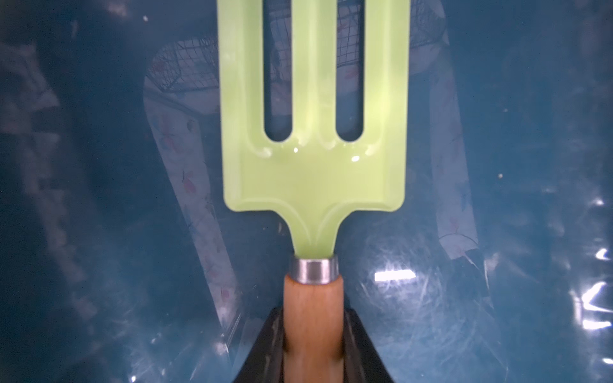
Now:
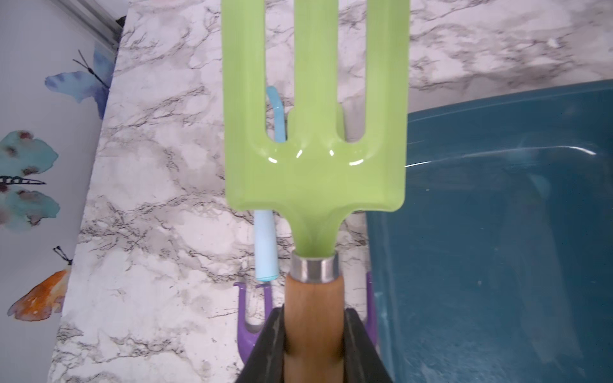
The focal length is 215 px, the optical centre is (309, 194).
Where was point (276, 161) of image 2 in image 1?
moved
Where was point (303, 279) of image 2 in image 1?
moved
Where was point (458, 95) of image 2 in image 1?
out of view
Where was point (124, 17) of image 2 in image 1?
out of view
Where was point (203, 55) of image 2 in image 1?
out of view
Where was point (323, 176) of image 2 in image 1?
moved
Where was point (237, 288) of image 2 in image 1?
out of view
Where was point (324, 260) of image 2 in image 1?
moved
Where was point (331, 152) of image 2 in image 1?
moved
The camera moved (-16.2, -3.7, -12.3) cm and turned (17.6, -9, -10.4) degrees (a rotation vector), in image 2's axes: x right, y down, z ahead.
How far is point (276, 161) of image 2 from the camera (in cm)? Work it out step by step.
Match in image 1: it moved, so can't triangulate
Depth by eye ≈ 7.5 cm
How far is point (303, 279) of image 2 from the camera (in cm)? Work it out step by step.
Match in image 1: it moved, so can't triangulate
Depth by eye ≈ 7.1 cm
